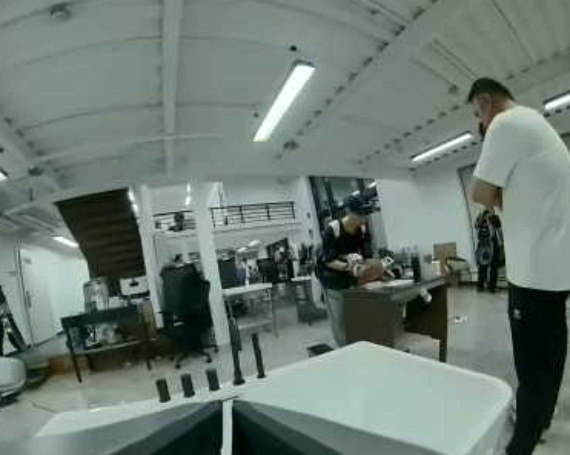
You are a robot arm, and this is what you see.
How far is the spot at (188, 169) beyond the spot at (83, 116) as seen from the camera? The camera's distance to the spot at (188, 169) is greater than its distance to the spot at (83, 116) by 5.5 feet.
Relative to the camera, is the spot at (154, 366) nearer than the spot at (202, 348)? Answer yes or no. Yes
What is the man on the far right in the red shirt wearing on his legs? His shirt is white, not red, and he is wearing black trousers.
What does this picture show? It shows a wide-angle view of a large white workspace with desks and chairs, where one person in a cap works at a dark desk and another stands nearby at the right.
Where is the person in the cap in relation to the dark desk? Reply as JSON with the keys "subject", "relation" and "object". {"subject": "person in the cap", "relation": "next to", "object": "dark desk"}
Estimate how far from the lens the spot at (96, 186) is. Seen from the camera, the spot at (96, 186) lies at a depth of 9.3 feet.
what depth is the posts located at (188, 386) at The camera is separated from the posts located at (188, 386) by 2.2 feet.
